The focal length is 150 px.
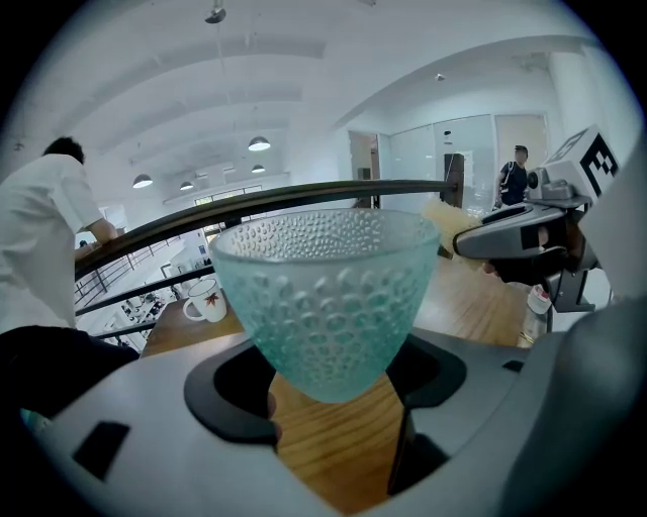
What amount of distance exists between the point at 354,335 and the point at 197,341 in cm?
40.1

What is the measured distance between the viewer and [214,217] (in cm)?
43.7

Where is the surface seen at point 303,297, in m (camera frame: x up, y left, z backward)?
(-0.014, 0.007, -0.050)

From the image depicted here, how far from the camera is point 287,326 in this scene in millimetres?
57

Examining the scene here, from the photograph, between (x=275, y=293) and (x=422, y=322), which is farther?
(x=422, y=322)

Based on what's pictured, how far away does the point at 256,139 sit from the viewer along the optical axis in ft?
8.724

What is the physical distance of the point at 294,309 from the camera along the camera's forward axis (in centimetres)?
5.3

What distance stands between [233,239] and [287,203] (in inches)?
18.66

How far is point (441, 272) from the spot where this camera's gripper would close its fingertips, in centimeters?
48.3

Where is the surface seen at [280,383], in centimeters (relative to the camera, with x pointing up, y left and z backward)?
(-20.3, 7.1, -19.5)

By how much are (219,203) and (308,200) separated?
0.317 meters

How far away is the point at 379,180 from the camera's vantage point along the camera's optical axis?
681mm

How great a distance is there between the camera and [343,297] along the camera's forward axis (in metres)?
0.050

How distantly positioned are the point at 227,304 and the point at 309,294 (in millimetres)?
449

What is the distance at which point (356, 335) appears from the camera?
0.058 metres

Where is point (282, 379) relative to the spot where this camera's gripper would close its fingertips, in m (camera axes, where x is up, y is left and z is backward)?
(-0.146, 0.077, -0.092)

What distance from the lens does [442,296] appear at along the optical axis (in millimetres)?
329

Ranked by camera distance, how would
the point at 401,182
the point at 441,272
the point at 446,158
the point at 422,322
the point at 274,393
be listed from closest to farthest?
the point at 274,393 < the point at 422,322 < the point at 441,272 < the point at 401,182 < the point at 446,158

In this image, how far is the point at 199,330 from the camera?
292 millimetres

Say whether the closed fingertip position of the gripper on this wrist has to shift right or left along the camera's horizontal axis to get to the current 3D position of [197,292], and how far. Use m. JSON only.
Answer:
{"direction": "left", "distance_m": 0.302}

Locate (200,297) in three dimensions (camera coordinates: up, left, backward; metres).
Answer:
(-0.094, 0.278, -0.280)

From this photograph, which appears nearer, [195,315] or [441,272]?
[195,315]

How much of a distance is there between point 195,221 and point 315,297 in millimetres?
570

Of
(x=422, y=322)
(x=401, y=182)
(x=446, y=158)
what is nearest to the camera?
(x=422, y=322)

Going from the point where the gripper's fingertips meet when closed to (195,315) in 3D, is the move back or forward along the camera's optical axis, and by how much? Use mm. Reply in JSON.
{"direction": "forward", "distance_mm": 180}

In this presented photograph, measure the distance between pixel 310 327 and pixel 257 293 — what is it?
0.024 meters

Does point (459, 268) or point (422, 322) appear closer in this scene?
point (422, 322)
